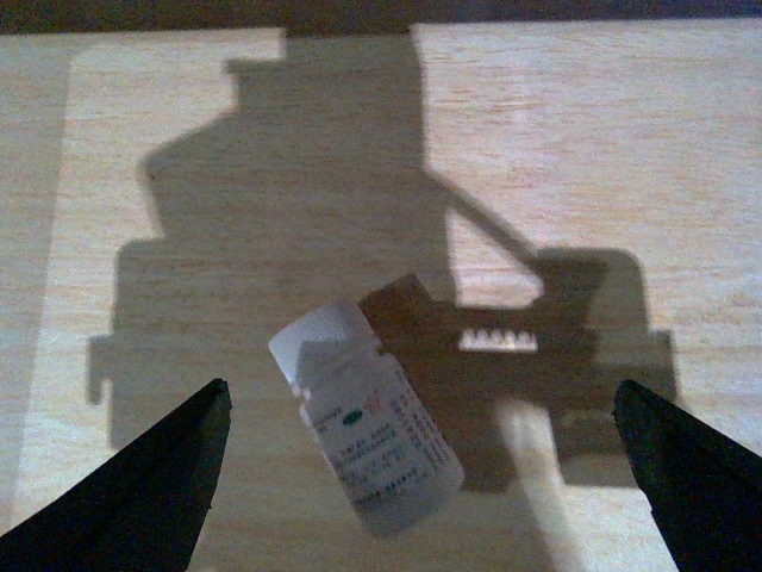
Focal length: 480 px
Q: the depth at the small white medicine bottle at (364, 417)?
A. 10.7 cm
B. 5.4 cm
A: A.
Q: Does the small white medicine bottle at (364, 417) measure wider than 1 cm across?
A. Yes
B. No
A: A.
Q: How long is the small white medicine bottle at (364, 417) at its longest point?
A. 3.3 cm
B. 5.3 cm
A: B.
